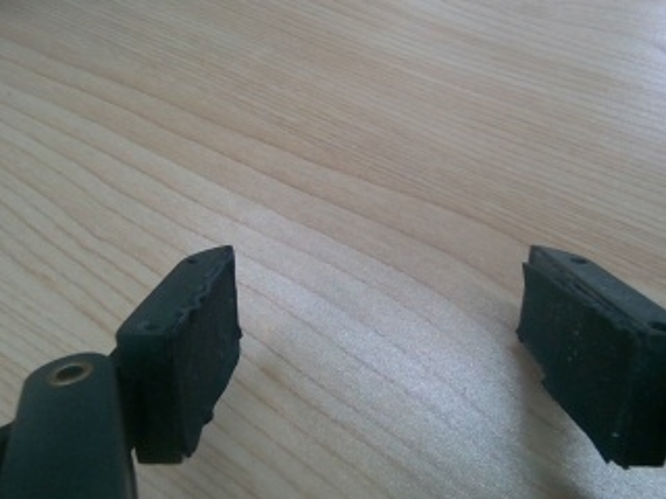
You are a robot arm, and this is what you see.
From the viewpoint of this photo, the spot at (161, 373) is 2.5 inches away.
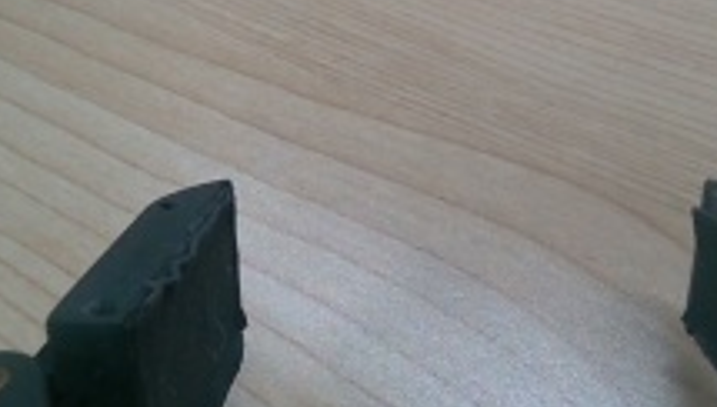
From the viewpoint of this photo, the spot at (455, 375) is 4.6 inches away.
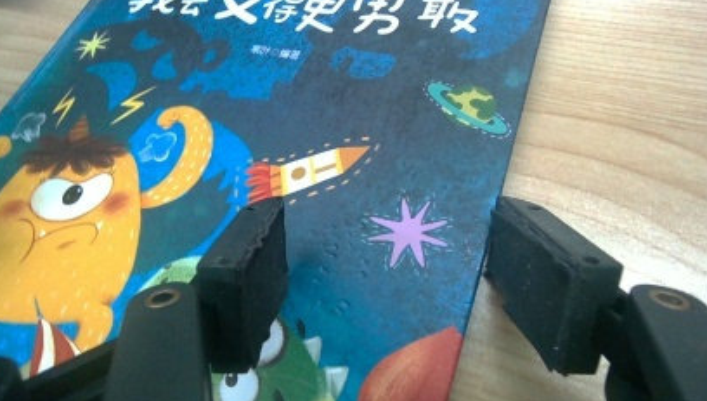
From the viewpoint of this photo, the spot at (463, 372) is 3.9 inches away.
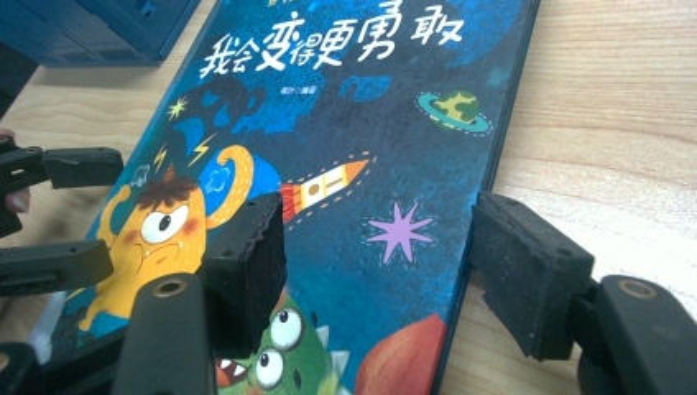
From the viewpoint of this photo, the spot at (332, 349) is 3.6 inches away.
